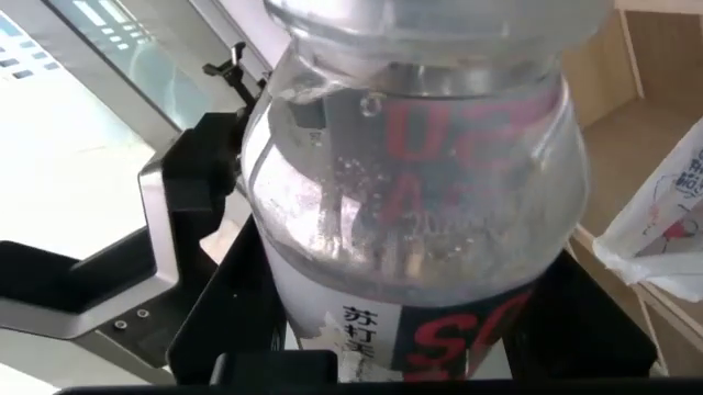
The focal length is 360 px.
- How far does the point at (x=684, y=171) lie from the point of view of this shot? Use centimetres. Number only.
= 53.8
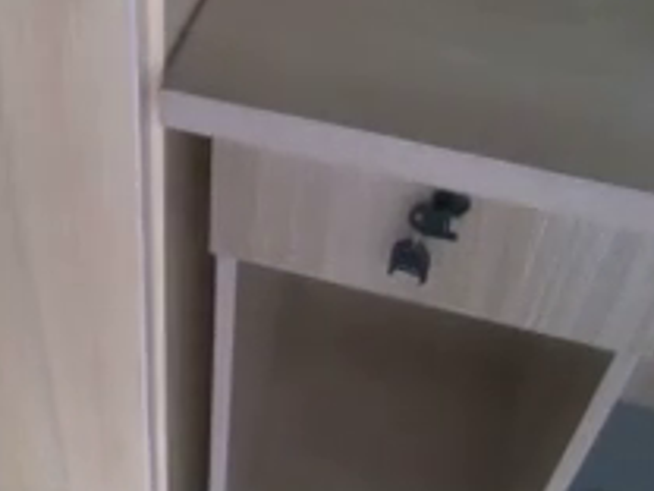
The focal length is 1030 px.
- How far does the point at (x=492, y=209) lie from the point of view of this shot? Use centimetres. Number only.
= 60.2
